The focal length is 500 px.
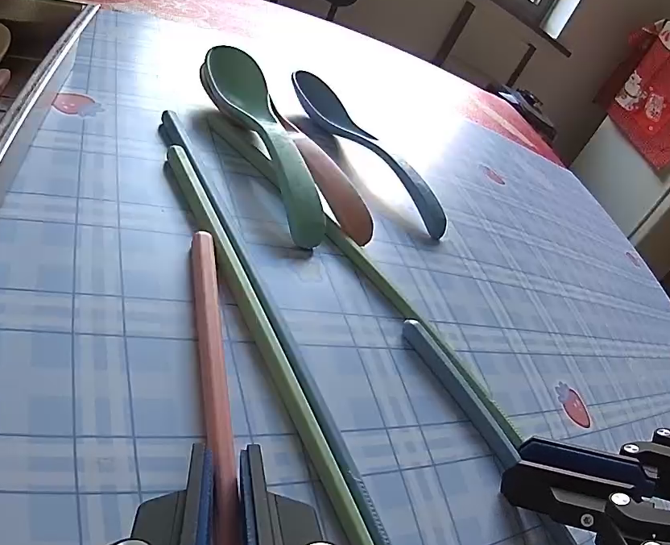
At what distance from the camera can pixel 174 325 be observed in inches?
5.96

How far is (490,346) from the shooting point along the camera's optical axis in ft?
0.77

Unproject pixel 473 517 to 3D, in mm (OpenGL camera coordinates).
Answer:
(53, -83, -157)

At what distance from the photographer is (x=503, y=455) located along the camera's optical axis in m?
0.18

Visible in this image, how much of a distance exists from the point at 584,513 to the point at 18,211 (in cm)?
22.7

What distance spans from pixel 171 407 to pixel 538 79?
1.98 metres

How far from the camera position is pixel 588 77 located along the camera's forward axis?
1.79 metres

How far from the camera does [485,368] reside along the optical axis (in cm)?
22.0

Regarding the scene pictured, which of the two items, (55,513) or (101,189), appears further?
(101,189)

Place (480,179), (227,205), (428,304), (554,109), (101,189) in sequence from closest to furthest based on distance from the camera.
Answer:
1. (101,189)
2. (227,205)
3. (428,304)
4. (480,179)
5. (554,109)

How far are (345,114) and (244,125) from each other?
4.02 inches

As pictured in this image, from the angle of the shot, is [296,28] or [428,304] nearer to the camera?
[428,304]

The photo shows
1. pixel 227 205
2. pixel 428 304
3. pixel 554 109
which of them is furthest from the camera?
pixel 554 109

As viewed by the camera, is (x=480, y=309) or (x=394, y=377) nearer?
(x=394, y=377)

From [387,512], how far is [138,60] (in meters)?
0.29

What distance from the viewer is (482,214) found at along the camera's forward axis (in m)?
0.35

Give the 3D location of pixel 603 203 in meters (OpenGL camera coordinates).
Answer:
(1.088, 0.295, -1.768)

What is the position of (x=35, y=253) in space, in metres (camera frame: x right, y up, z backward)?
(-0.098, 0.008, -0.143)

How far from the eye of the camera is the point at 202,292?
0.529ft

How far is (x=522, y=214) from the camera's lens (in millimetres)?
402

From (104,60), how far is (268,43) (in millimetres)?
192

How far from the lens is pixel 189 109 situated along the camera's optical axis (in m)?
0.26

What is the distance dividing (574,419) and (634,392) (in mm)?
110
